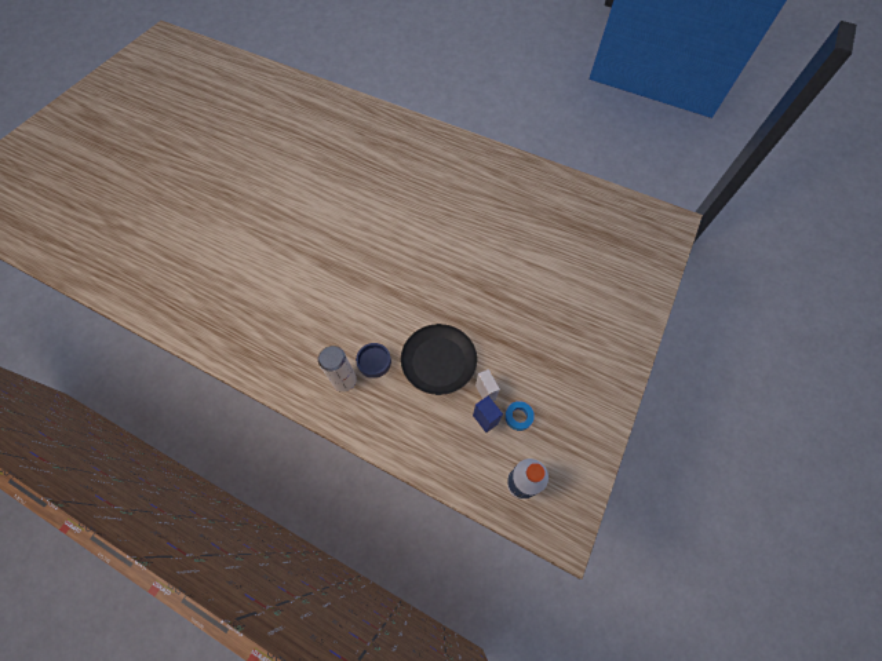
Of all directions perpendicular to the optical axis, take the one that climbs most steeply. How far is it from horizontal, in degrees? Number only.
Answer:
26
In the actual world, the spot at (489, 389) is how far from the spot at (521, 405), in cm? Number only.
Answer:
9.2
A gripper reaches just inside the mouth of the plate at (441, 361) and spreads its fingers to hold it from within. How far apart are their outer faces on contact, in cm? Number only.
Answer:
16.5
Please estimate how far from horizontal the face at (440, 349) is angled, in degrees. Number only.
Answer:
0
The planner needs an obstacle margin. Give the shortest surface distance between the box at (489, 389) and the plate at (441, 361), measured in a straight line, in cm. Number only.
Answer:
1.3
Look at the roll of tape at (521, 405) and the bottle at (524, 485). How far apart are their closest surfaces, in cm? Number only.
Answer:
7.3
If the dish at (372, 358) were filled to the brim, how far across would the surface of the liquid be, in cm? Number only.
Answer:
6.6
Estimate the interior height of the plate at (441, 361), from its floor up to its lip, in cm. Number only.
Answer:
2.0
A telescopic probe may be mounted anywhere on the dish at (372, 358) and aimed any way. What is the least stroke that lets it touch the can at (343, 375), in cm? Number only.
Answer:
1.2
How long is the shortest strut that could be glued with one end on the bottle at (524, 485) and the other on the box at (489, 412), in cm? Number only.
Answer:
8.8
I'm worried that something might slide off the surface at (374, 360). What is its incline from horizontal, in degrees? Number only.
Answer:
0
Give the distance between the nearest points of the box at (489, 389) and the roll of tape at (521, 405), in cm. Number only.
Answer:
3.0
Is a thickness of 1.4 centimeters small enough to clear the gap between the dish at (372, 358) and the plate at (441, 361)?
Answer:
Yes
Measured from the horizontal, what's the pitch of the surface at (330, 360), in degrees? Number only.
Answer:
1
